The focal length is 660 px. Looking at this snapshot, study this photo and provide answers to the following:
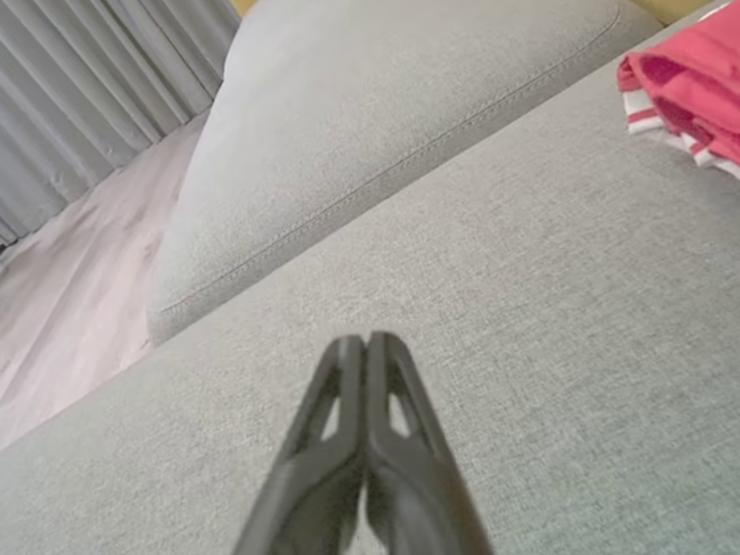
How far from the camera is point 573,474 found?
0.18 m

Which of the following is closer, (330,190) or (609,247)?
(609,247)

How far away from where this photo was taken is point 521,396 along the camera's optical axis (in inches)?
8.25

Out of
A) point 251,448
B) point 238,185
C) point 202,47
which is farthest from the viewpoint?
point 202,47

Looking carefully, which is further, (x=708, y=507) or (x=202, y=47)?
(x=202, y=47)

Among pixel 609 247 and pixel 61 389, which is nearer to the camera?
pixel 609 247

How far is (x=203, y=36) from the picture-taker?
3.44 meters

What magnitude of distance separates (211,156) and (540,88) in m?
0.45

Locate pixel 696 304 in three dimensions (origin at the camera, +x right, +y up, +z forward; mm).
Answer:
(101, -8, 202)

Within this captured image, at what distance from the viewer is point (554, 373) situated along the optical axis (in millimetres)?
211

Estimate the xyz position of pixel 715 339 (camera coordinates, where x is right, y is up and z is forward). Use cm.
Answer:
(10.0, -1.8, 19.0)

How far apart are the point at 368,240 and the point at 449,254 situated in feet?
0.26

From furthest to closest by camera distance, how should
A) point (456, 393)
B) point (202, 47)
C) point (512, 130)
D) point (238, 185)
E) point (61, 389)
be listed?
point (202, 47)
point (61, 389)
point (238, 185)
point (512, 130)
point (456, 393)

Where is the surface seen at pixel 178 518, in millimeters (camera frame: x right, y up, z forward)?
(-76, -95, 253)

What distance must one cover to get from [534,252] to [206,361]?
0.19 meters

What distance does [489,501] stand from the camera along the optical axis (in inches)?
7.35

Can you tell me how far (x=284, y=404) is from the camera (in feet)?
0.90

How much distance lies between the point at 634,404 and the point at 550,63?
0.42 metres

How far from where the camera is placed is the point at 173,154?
10.050 ft

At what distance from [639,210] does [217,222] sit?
464 mm

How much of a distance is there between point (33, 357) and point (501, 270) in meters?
1.93

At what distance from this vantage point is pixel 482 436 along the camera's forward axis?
20.6cm

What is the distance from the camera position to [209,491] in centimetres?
25.6
